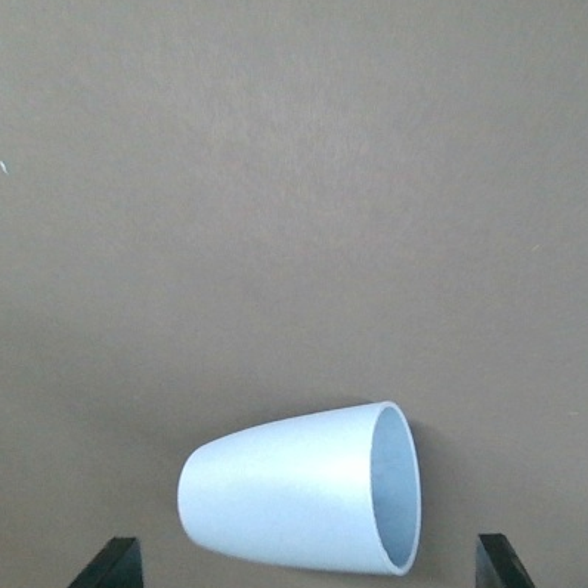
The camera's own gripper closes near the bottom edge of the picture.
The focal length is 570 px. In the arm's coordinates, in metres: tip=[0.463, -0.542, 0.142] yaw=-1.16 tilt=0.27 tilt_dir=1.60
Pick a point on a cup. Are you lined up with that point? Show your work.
Cup: at (315, 491)
Spot straight below the gripper: (365, 510)
Gap right in the image ~ -0.022 m
Gap up in the image ~ 0.006 m
Image right, in the arm's axes = (cos(yaw), sin(yaw)) = (cos(-1.16), sin(-1.16)) = (0.399, -0.917)
Image up, in the arm's axes = (-sin(yaw), cos(yaw)) = (0.917, 0.399)
Move = gap right * image right + gap up * image up = -0.022 * (0.399, -0.917) + 0.006 * (0.917, 0.399) = (-0.003, 0.023) m
Target = tip + move = (0.463, -0.542) + (-0.003, 0.023) = (0.460, -0.519) m
Distance to move = sqrt((-0.003)**2 + 0.023**2) = 0.023 m
Lined up (within 0.02 m)? 0.023 >= 0.02, so no
